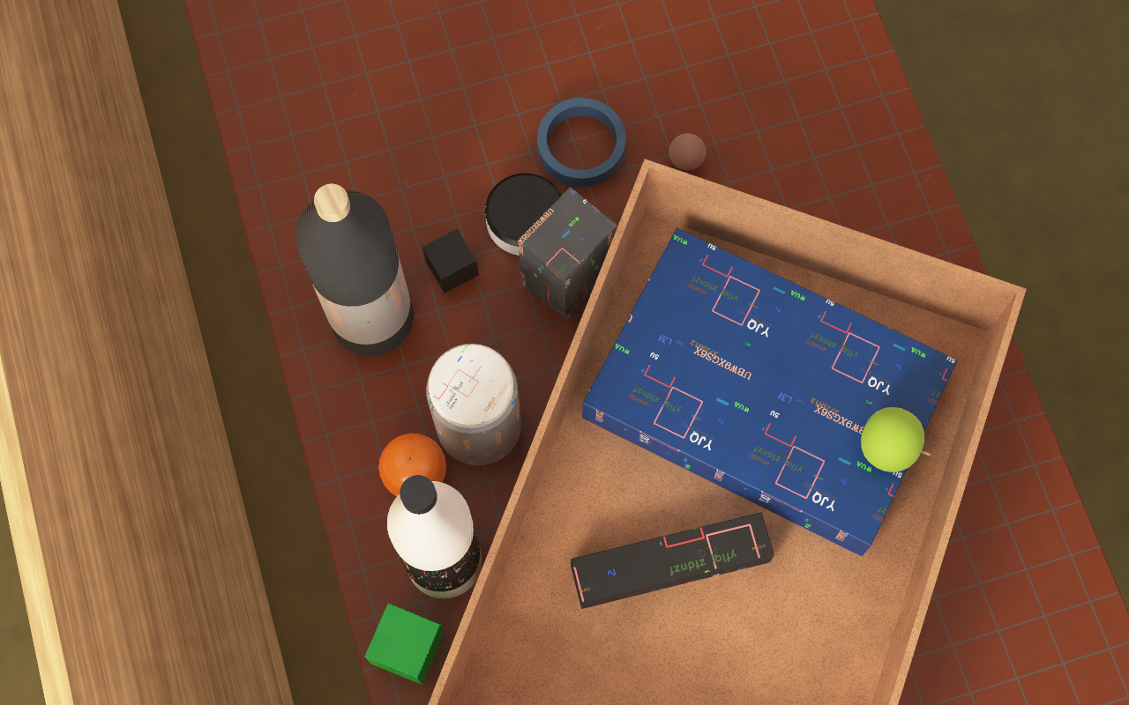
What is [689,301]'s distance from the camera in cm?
167.5

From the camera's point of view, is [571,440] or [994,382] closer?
[994,382]

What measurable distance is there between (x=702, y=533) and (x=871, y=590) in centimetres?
18.3

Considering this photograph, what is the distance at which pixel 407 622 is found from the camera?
157.7 centimetres

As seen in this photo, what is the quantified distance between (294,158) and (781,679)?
29.97 inches

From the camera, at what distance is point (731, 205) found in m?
1.666

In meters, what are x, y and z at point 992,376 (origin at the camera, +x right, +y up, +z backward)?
(0.415, -0.023, -1.584)

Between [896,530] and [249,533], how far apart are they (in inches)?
47.04

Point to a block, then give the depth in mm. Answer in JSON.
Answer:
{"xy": [451, 261], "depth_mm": 1708}

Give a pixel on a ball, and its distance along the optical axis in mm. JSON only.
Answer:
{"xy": [687, 152], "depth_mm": 1750}

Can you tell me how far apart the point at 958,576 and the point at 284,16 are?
3.139 ft

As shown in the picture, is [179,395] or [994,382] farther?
[179,395]

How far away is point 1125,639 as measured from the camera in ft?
5.326

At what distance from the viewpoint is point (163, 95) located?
2.777 meters

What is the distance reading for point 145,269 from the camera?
224.6 centimetres

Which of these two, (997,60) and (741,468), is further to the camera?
(997,60)

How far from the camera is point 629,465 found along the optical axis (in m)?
1.678

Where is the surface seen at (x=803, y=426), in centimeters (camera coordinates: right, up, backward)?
(23.8, -7.4, -163.3)

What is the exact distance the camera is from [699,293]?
66.05 inches
